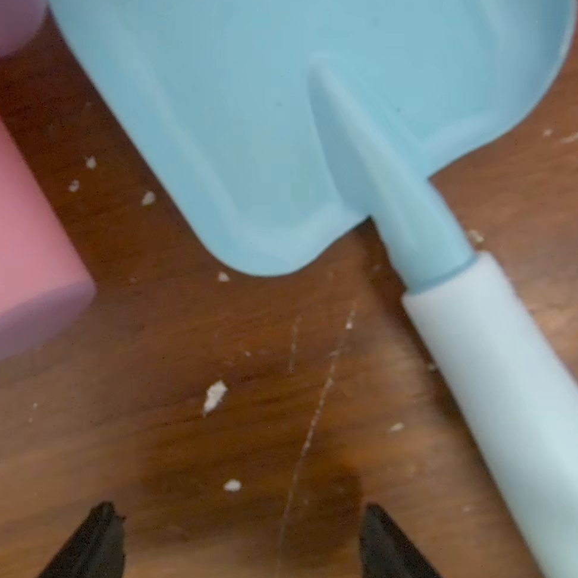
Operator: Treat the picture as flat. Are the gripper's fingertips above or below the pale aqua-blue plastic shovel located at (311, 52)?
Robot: Below
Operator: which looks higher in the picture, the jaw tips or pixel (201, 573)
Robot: The jaw tips
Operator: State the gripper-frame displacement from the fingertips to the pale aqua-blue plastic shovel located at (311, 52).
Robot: Right: 1.5 centimeters, up: 9.0 centimeters, forward: 2.6 centimeters
